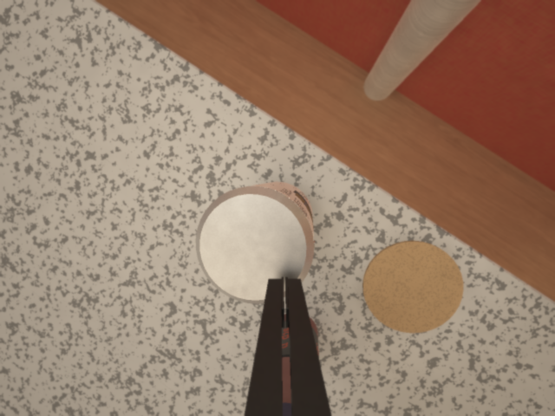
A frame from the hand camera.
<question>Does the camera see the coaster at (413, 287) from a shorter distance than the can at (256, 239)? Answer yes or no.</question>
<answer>no</answer>
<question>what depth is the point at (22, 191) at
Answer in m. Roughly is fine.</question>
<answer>0.30</answer>
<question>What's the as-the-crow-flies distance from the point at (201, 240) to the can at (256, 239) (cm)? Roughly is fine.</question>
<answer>3</answer>
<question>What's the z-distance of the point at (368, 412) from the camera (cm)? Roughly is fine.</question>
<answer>28</answer>
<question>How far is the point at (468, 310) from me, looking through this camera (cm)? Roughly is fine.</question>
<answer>26</answer>
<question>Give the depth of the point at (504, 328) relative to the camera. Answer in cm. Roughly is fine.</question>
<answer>25</answer>
